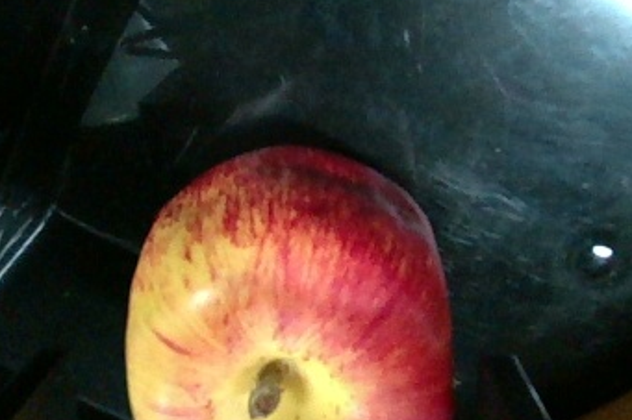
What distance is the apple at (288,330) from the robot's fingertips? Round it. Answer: about 5 cm
